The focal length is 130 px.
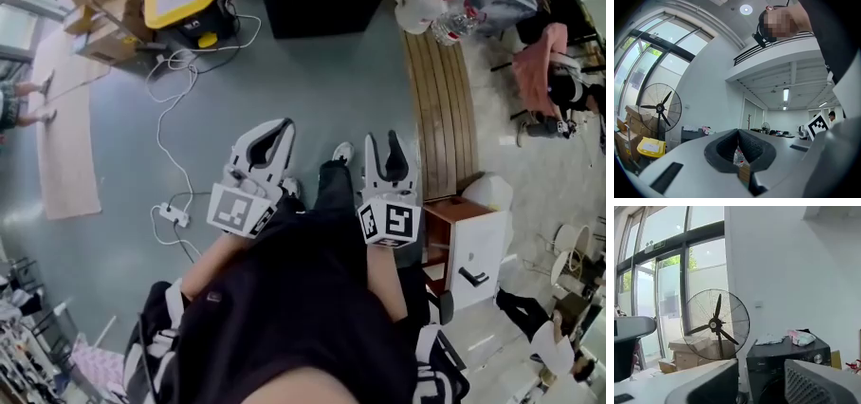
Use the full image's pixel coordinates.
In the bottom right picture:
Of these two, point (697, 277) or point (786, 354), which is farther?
point (697, 277)

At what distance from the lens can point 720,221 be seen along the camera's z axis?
2360 millimetres

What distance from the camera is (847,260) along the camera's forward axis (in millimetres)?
1423

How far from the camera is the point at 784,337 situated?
1349mm

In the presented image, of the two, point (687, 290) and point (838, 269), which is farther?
point (687, 290)

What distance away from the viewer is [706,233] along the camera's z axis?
243.7 cm

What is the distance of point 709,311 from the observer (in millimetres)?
1703

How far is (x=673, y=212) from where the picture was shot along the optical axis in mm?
2907

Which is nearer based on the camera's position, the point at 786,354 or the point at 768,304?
the point at 786,354

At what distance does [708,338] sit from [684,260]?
5.620ft

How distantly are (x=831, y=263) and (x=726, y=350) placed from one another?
200.3cm

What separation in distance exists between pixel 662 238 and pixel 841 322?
14.257 feet

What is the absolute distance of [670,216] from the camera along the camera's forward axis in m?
2.936

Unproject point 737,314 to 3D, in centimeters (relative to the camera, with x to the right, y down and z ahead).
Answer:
(-0.7, 13.8, 174.1)

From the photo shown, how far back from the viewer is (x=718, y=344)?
1.705m

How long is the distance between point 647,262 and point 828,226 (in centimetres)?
427.6

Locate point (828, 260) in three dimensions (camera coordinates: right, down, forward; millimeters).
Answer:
(1348, -674, 1513)
